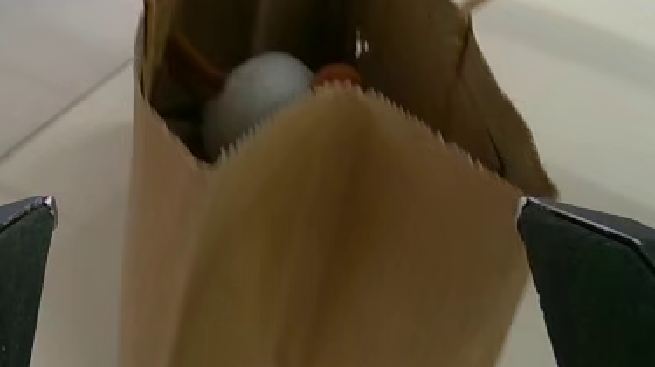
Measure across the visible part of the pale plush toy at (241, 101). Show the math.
Real span ≈ 4.9 cm
Endpoints: (203, 128), (299, 61)
Span in pixels = √((299 − 203)² + (128 − 61)²) = 117 px
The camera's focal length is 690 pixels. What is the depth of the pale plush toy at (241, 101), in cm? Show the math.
Distance = focal length × real span / span in pixels = 690 × 4.9 / 117 = 28.9 cm
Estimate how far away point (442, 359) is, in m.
0.174
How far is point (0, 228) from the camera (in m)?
0.084
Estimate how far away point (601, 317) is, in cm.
8.2
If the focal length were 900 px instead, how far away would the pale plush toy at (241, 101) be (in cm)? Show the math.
Distance = focal length × real span / span in pixels = 900 × 4.9 / 117 = 37.7 cm
